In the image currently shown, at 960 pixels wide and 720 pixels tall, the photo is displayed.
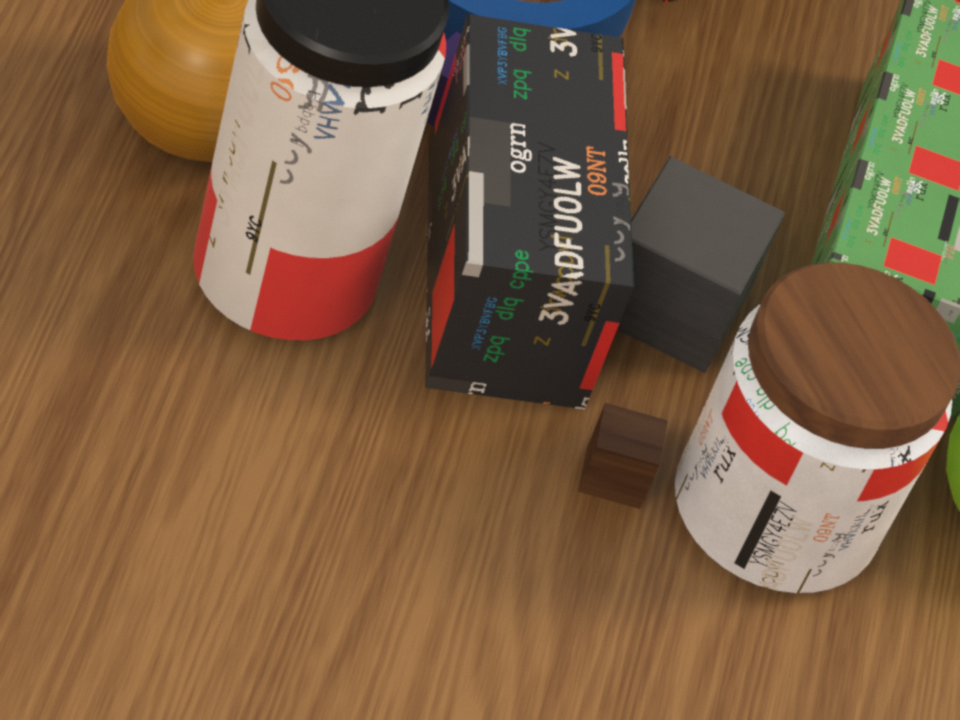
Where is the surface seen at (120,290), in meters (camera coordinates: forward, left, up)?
(1.051, 0.131, 0.025)

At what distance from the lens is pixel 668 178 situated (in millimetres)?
1077

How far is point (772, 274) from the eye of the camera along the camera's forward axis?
1125 millimetres

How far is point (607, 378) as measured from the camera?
107.4cm

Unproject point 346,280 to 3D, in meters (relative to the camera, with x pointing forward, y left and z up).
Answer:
(1.027, 0.048, 0.028)

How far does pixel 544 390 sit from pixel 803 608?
123 millimetres

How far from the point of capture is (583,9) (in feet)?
3.807

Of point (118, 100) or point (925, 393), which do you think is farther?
point (118, 100)

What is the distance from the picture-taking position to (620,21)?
117.5 centimetres

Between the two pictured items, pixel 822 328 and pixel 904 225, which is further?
pixel 904 225

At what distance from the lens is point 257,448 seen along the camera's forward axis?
40.14 inches

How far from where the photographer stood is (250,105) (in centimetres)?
97.1

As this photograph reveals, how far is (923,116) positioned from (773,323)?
18.0cm

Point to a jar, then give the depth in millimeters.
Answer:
(817,427), 959 millimeters

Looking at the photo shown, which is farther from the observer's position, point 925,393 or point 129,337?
point 129,337

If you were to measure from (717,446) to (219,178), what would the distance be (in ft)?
0.649

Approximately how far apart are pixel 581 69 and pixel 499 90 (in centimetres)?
3.6

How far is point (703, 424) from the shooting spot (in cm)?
101.3

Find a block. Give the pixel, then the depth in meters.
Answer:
(694, 261), 1.054 meters
